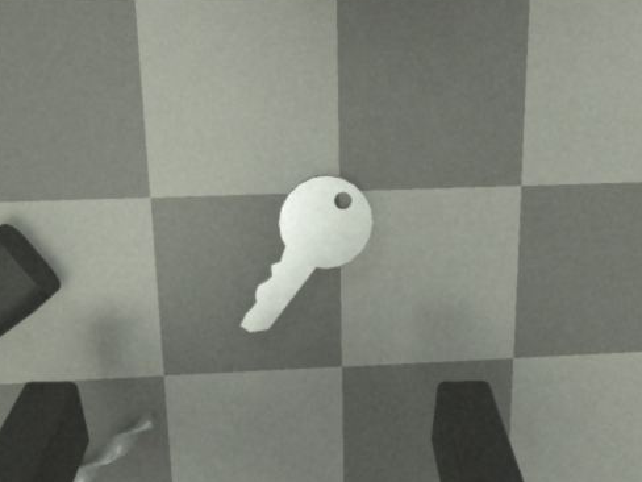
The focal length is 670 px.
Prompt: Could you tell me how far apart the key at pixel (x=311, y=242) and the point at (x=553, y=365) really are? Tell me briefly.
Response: Around 6.9 centimeters, point to point.

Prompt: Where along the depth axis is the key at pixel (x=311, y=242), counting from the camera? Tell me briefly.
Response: Somewhere near 15.1 centimeters.

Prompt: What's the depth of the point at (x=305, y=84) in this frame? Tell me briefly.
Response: Looks like 14.7 centimeters.

